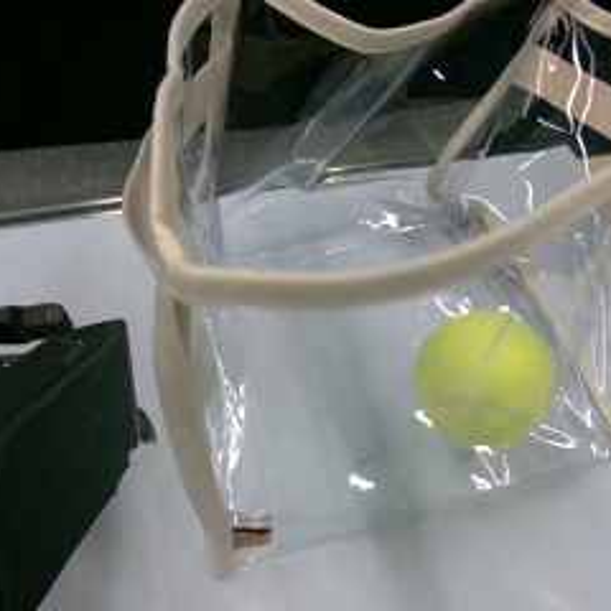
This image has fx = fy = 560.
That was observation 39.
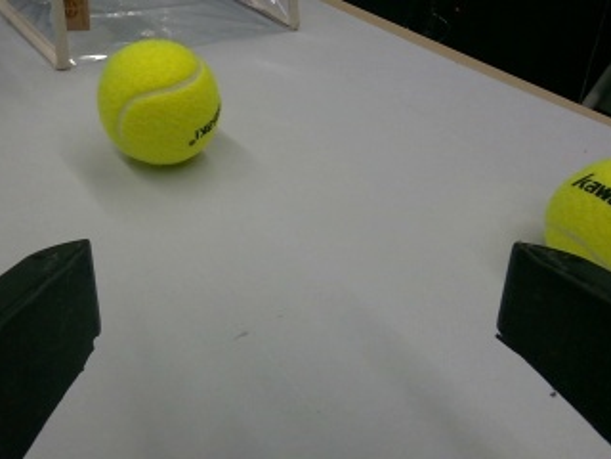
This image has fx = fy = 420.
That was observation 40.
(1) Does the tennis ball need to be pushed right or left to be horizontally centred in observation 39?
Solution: left
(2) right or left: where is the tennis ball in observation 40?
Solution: left
